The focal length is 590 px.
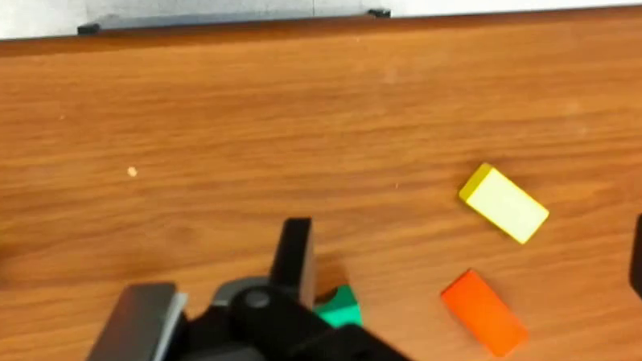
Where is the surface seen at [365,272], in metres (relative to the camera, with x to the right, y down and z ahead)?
(0.032, 0.066, 0.423)

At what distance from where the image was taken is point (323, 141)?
1.257 feet

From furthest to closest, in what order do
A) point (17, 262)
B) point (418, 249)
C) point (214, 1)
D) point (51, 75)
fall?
point (214, 1) > point (418, 249) > point (17, 262) > point (51, 75)

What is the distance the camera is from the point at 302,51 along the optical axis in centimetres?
36.1

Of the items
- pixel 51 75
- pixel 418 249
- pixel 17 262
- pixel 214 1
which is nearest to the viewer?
pixel 51 75

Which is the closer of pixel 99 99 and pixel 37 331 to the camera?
pixel 99 99

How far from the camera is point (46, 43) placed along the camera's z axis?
347mm

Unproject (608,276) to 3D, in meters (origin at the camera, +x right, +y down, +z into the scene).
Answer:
(0.233, 0.078, 0.460)

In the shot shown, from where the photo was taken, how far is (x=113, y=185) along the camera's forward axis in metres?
0.372

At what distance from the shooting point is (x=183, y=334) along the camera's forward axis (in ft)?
0.362

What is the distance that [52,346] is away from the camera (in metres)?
0.405

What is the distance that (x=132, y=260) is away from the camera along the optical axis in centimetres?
39.1

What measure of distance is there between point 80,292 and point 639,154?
403 millimetres

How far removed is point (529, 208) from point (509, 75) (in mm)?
95

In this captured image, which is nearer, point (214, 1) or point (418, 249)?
point (418, 249)

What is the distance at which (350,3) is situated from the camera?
110.5 cm

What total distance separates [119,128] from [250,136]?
0.076 m

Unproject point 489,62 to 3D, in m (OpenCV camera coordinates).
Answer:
(0.112, -0.079, 0.383)

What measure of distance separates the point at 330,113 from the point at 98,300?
19.2cm

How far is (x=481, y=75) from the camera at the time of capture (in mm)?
386

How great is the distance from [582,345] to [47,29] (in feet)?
3.443

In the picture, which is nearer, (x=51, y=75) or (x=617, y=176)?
(x=51, y=75)

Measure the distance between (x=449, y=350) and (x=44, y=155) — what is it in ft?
1.038
